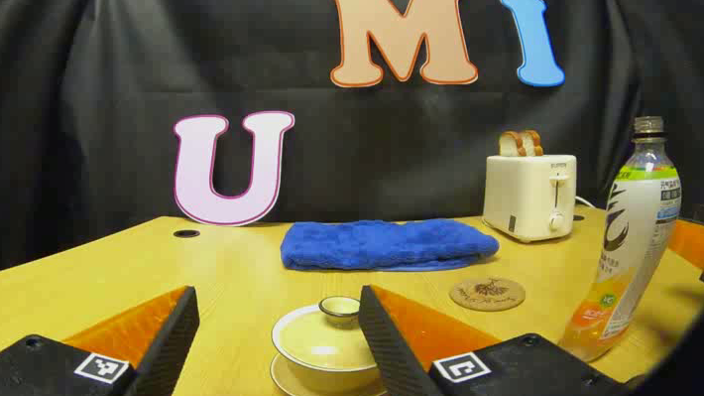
Q1. Is point column 413, row 282 at a shallower depth than the teacup near column 327, row 353?
A. Yes B. No
A1. B

Q2. depth from camera for point column 216, row 116
A. 49 centimeters B. 75 centimeters C. 114 centimeters D. 32 centimeters
A2. B

Q3. Estimate the camera's range to point column 304, row 71.
A. 249 centimeters B. 133 centimeters C. 71 centimeters
A3. C

Q4. what is distance of the table near column 42, row 288 to the camera
A. 50 centimeters B. 23 centimeters
A4. B

